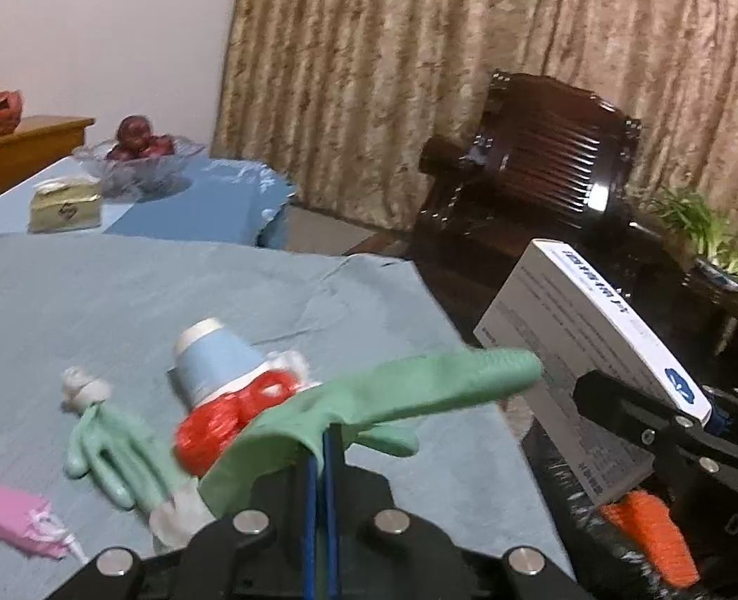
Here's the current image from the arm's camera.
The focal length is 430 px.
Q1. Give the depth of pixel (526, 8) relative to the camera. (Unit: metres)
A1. ~1.58 m.

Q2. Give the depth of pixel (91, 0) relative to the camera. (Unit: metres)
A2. ~1.25 m.

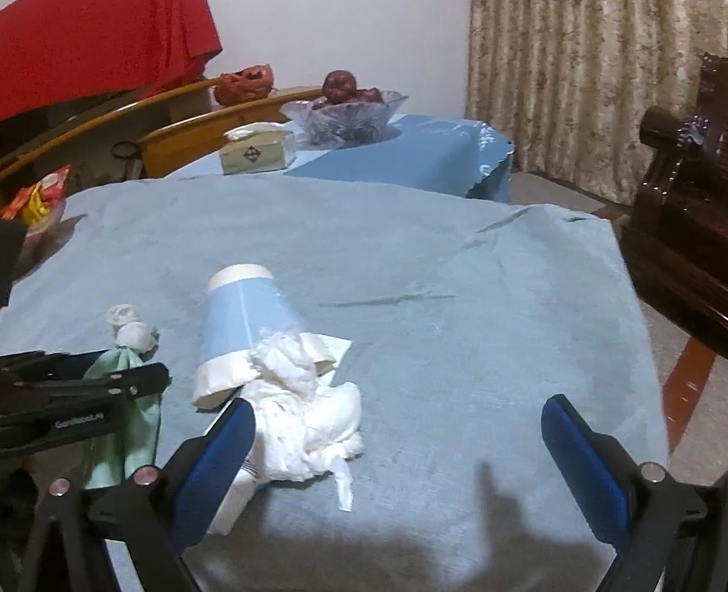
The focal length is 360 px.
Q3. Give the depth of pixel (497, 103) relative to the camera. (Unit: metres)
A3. ~1.98 m.

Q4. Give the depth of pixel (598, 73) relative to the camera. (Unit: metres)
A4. ~1.33 m.

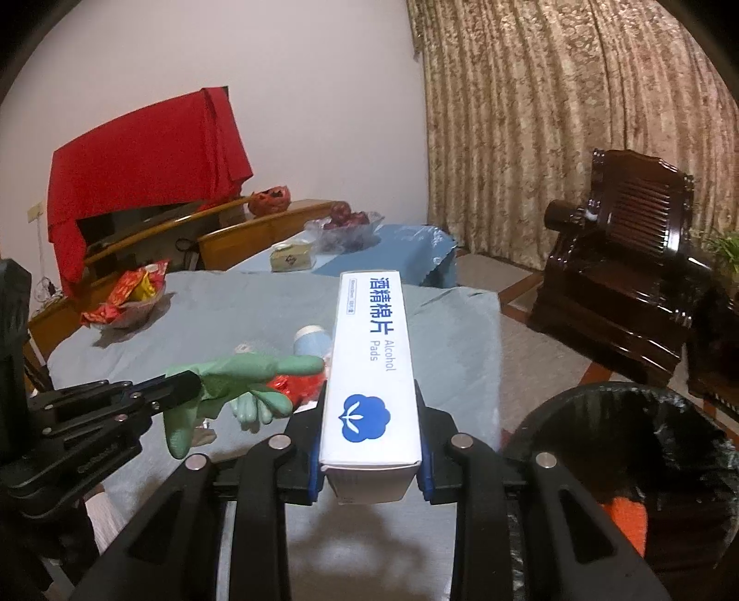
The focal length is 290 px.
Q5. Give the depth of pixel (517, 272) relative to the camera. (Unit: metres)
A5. ~1.87 m.

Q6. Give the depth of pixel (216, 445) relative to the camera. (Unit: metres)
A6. ~0.27 m.

